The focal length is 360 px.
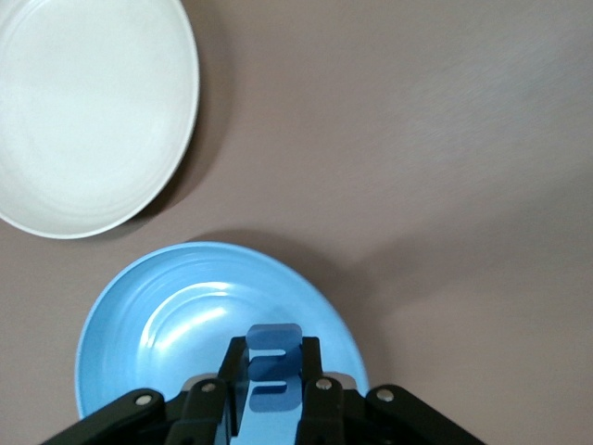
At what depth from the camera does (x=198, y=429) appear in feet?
0.29

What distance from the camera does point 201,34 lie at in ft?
0.83

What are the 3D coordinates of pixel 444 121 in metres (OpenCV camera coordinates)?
(0.092, -0.064, 0.225)

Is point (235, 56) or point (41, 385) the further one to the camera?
point (41, 385)

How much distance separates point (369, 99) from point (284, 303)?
0.15 metres

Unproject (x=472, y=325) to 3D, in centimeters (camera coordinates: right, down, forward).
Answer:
(11.2, 6.6, 23.0)

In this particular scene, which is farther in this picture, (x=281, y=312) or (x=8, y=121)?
(x=8, y=121)

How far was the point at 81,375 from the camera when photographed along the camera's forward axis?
0.842ft

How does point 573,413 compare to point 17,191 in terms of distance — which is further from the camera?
point 17,191

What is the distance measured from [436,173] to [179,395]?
0.19 metres

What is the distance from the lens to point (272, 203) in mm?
251

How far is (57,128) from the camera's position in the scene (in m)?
0.28

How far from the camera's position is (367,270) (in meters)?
0.24

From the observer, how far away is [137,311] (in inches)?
10.44

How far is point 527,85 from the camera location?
0.21m

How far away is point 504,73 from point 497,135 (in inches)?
1.47

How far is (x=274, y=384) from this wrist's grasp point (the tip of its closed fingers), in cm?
1.7

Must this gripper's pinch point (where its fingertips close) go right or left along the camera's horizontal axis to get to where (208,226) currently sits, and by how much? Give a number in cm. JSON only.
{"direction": "left", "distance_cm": 5.5}

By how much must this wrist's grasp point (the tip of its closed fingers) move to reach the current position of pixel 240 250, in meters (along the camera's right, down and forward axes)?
(-0.027, -0.043, 0.066)

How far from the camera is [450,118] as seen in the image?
224 mm

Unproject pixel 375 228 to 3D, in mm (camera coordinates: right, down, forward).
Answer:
(51, 3, 238)

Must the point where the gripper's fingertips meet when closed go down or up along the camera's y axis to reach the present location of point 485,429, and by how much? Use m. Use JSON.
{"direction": "down", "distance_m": 0.074}

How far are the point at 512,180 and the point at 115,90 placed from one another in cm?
28.6

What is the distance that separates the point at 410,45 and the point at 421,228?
4.59 inches

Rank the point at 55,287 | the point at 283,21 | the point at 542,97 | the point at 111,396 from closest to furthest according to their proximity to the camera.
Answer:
the point at 542,97 < the point at 283,21 < the point at 111,396 < the point at 55,287

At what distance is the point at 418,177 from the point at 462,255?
0.06m

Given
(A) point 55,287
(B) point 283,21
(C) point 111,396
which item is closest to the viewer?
(B) point 283,21
